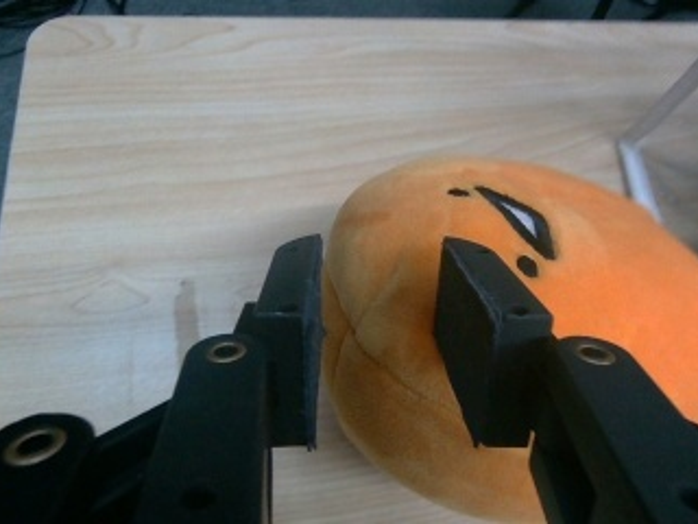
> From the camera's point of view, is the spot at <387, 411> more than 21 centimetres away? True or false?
False.
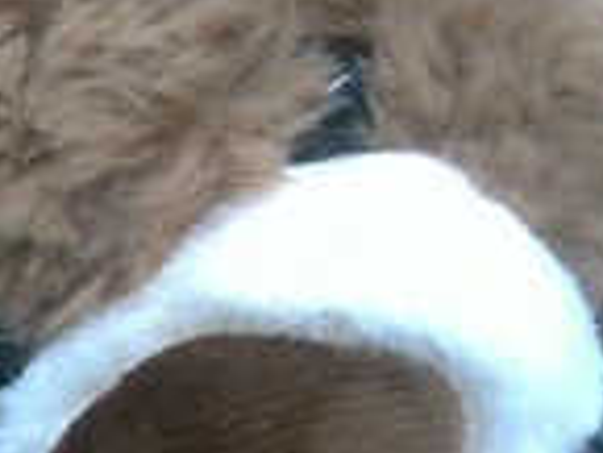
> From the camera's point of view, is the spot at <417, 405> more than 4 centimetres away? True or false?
True.
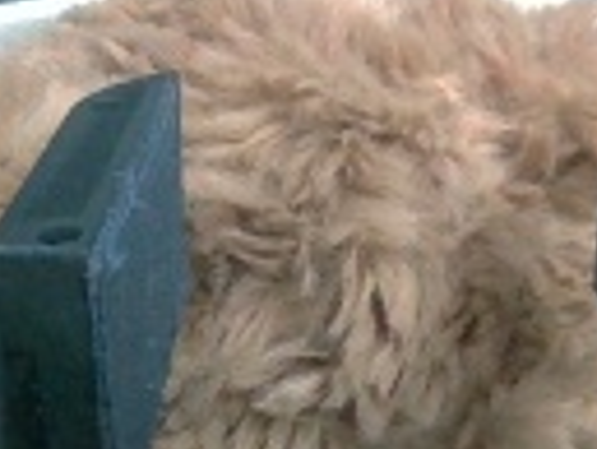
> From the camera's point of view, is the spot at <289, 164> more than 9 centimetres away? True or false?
True.
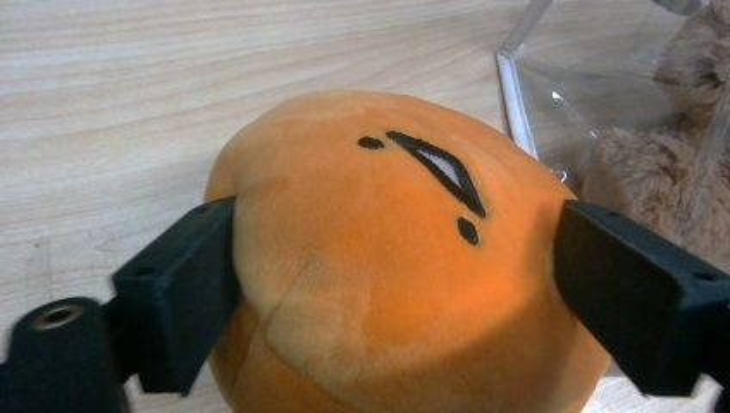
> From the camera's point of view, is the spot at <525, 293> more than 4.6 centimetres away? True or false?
True.
